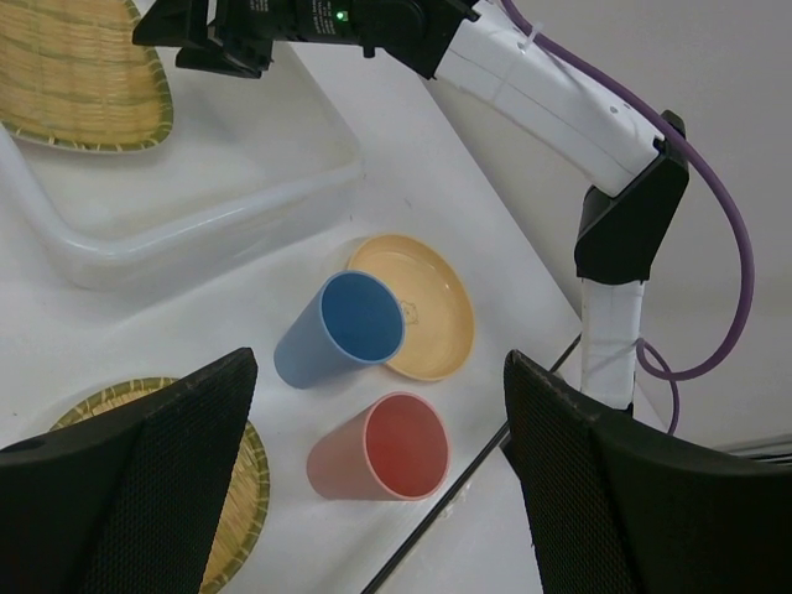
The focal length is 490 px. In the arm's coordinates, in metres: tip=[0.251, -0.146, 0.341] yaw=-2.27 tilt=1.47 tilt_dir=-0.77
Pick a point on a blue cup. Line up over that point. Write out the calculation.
Blue cup: at (340, 327)
Going straight down, the gripper lands at: (155, 505)
Offset right in the image ~ 0.120 m
Offset up in the image ~ 0.170 m
Image right, in the arm's axes = (cos(yaw), sin(yaw)) = (cos(-2.27), sin(-2.27)) = (-0.644, -0.765)
Image up, in the arm's axes = (-sin(yaw), cos(yaw)) = (0.765, -0.644)
Move = offset right * image right + offset up * image up = 0.120 * (-0.644, -0.765) + 0.170 * (0.765, -0.644) = (0.053, -0.201) m
New position = tip + move = (0.251, -0.146) + (0.053, -0.201) = (0.304, -0.347) m
Length of the move = sqrt(0.053**2 + (-0.201)**2) = 0.208 m
Lined up already (within 0.02 m)? 0.208 >= 0.02, so no
